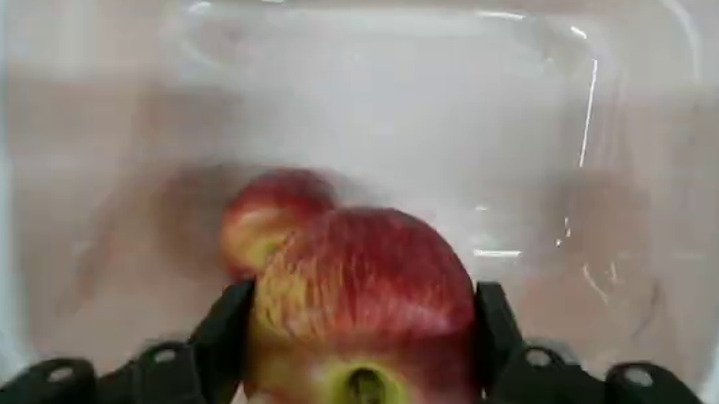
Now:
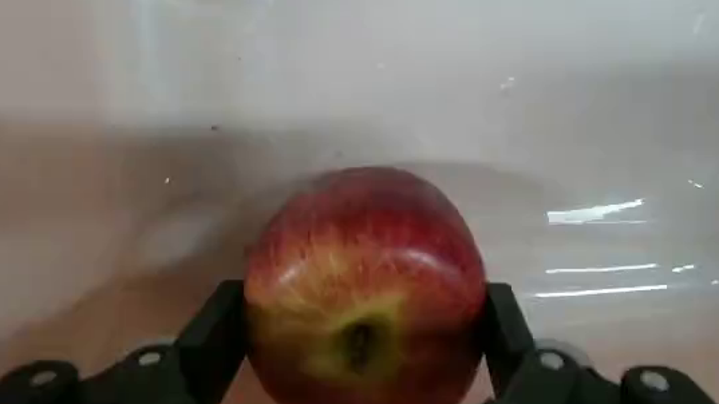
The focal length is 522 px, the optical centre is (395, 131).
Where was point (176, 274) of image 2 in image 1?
[184, 213]
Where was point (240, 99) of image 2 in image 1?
[237, 120]
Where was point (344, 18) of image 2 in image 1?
[301, 85]
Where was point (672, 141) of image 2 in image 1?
[469, 175]
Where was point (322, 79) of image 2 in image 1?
[284, 116]
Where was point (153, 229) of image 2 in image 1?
[175, 185]
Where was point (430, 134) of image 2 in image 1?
[340, 154]
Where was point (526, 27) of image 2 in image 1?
[398, 105]
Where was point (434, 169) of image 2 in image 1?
[340, 173]
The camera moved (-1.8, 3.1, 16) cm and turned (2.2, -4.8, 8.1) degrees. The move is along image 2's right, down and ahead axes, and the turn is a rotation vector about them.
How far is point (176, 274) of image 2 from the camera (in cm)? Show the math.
In image 1: (184, 213)
Lens distortion: small
With the camera's turn undone = (184, 213) rotated by (-2.2, 4.8, -8.1) degrees = (246, 256)
Shift in x = 246 - 176 = 70 px
Pixels from centre = 246 - 395 = -149 px
Depth = (focal length * move right - pixels from centre * move ahead) / shift = (522 * (-1.8) - (-149) * 16) / 70 = (-939.6 - (-2384)) / 70 = 1444.4 / 70 = 20.6 cm
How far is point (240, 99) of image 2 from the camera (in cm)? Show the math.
In image 1: (237, 120)
Lens distortion: small
With the camera's turn undone = (237, 120) rotated by (-2.2, 4.8, -8.1) degrees = (285, 159)
Shift in y = 159 - 99 = 60 px
Pixels from centre = 159 - 131 = 28 px
Depth = (focal length * move down - pixels from centre * move ahead) / shift = (522 * 3.1 - 28 * 16) / 60 = (1618.2 - 448) / 60 = 1170.2 / 60 = 19.5 cm
